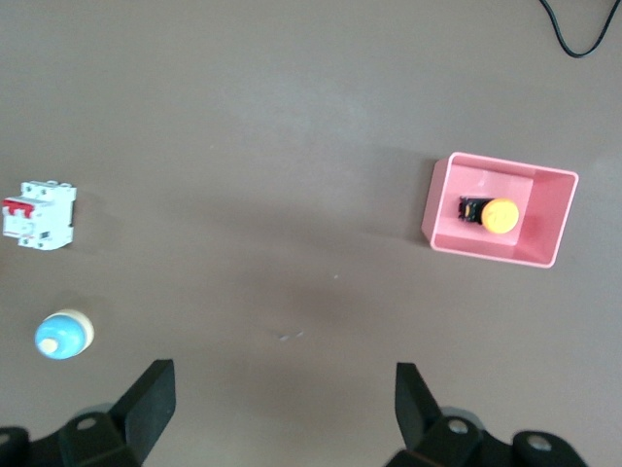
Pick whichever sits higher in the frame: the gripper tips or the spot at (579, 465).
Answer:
The gripper tips.
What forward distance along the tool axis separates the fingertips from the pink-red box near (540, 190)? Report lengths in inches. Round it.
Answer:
12 inches.
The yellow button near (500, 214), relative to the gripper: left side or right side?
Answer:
Right.
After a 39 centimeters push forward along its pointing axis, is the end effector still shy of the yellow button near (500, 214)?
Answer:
No.
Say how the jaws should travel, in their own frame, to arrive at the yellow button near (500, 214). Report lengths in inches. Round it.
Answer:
9 inches right; 2 inches up; 10 inches forward.
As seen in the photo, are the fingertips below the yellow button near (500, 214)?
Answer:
Yes.
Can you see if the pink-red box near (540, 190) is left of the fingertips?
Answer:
No.
